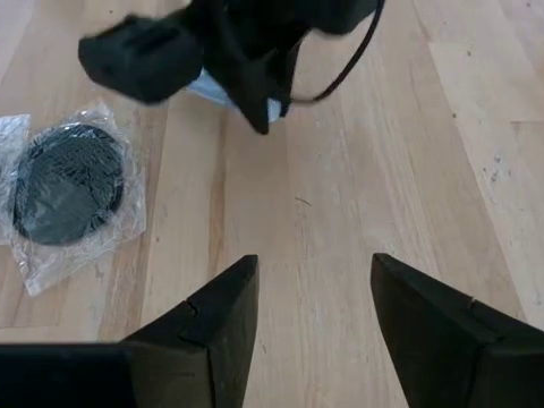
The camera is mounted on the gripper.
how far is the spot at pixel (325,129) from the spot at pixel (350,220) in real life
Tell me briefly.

It's about 3.2 inches.

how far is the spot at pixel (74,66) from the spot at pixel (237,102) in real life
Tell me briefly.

It's about 7.0 inches.

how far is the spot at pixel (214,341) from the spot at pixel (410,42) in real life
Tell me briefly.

It's about 14.4 inches.

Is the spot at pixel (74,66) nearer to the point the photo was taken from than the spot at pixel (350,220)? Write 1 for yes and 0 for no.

0

